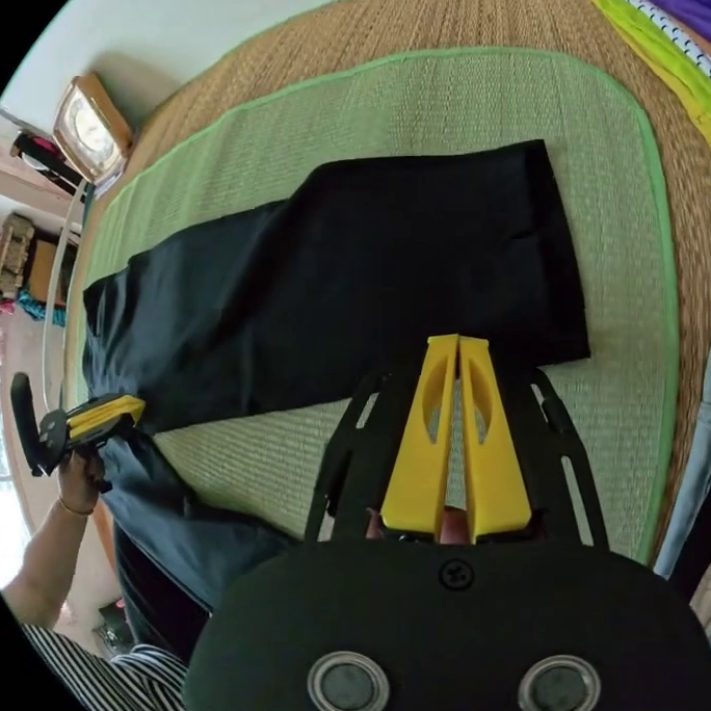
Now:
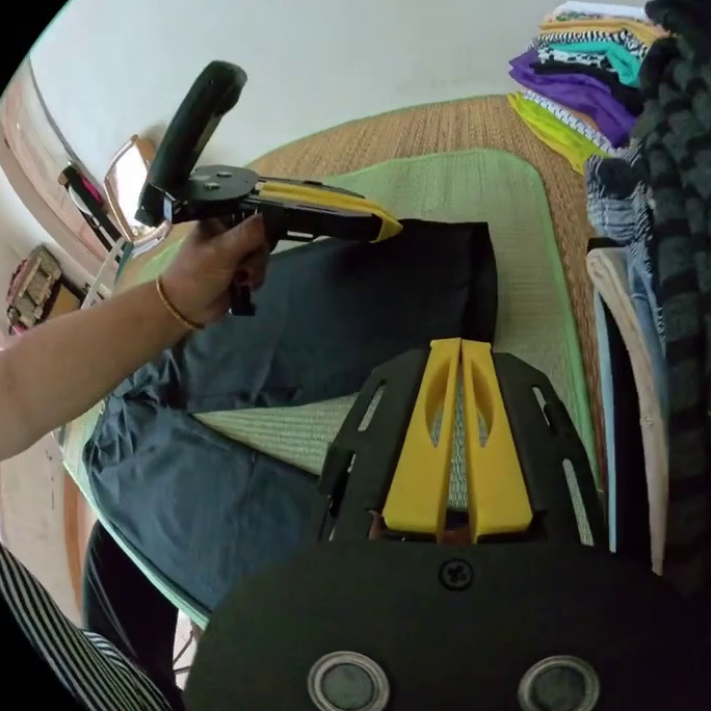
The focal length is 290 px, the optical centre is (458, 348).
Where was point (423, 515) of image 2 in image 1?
on the gripper
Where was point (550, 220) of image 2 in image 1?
[666, 209]
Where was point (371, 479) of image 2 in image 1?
on the gripper
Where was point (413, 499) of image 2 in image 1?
on the gripper
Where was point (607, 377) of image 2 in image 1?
[690, 480]
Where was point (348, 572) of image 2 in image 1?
on the gripper
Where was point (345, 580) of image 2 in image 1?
on the gripper
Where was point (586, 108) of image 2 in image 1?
out of view
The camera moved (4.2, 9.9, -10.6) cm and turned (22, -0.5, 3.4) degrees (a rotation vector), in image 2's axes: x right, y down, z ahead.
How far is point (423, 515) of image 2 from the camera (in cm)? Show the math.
In image 1: it moves with the camera, so can't triangulate
Depth ≈ 6.0 cm
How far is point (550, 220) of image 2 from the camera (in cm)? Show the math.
In image 1: (666, 209)
Lens distortion: too large to triangulate
Depth ≈ 28.8 cm
